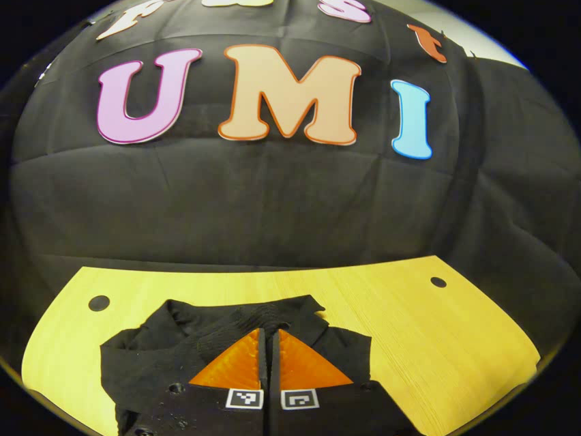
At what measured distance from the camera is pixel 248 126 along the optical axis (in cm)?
42.9

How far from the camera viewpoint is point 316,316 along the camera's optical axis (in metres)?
0.326

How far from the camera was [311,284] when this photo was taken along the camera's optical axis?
1.545ft

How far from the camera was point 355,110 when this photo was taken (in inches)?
17.75

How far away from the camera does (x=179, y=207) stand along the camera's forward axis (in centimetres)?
46.5

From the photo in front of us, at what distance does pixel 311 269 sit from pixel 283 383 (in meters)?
0.474

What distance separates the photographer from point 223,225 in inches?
19.82

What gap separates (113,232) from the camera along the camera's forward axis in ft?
1.400

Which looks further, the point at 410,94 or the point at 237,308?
the point at 410,94

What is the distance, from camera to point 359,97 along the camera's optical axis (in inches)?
17.35

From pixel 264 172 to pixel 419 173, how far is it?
438 mm

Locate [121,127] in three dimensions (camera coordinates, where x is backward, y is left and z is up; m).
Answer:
(-0.356, 0.396, 0.258)

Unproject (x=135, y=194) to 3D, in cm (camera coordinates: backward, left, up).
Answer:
(-41.7, 36.7, 7.0)

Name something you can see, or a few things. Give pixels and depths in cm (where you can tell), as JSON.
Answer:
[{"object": "yellow wooden desk", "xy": [450, 338]}, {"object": "black fabric garment", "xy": [157, 354], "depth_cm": 20.2}]

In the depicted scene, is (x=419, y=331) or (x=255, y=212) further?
(x=255, y=212)

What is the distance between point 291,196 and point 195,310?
344 millimetres

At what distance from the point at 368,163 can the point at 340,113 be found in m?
0.153

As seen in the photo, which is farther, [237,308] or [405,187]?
[405,187]
